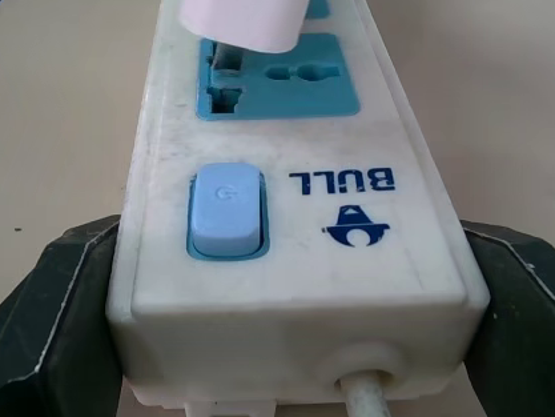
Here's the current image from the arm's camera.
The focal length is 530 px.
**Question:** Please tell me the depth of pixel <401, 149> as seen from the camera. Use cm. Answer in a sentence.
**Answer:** In camera coordinates, pixel <401, 149> has a depth of 9.4cm.

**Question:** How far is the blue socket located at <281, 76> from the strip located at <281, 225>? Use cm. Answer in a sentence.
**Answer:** In the real scene, the blue socket located at <281, 76> and the strip located at <281, 225> are separated by 4.3cm, point to point.

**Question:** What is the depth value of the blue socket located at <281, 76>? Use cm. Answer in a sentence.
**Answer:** From the viewpoint of this photo, the blue socket located at <281, 76> is 11.1cm away.

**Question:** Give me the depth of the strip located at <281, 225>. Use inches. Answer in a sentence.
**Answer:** The camera sees the strip located at <281, 225> at a depth of 3.2in.

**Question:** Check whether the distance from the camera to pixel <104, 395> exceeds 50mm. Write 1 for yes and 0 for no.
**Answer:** 1

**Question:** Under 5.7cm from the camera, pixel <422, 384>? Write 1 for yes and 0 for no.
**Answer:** 0

